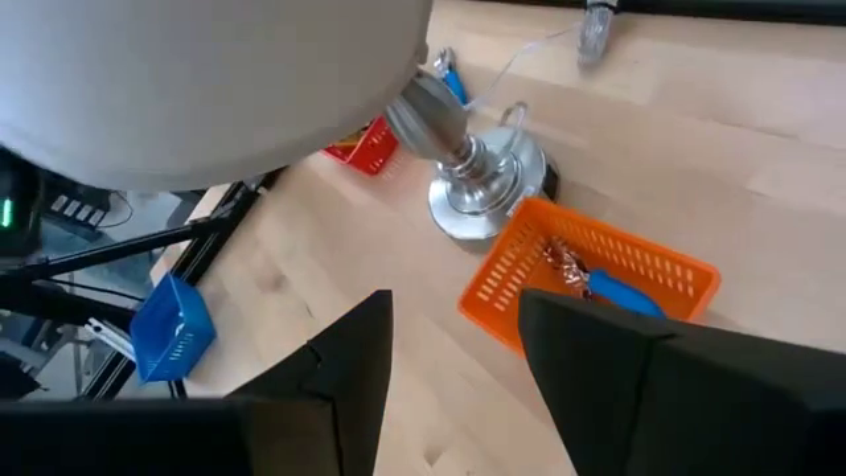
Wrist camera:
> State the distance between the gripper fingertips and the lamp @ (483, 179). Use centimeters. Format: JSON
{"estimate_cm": 30.2}
